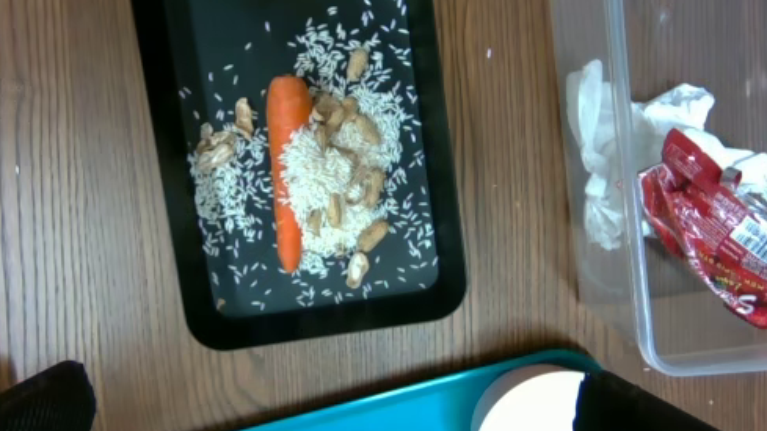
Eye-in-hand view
The gap from the gripper tips to the red wrapper is around 31.1 cm.
To grasp the carrot, the jaws have to slide left.
The black tray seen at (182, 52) lies ahead of the gripper tips, along the gripper axis, by 29.5 cm.
Lining my fingers up with the black tray takes a sideways move of 10.6 cm to the left.
The forward distance from the fingertips along the tool axis to the carrot is 25.6 cm.
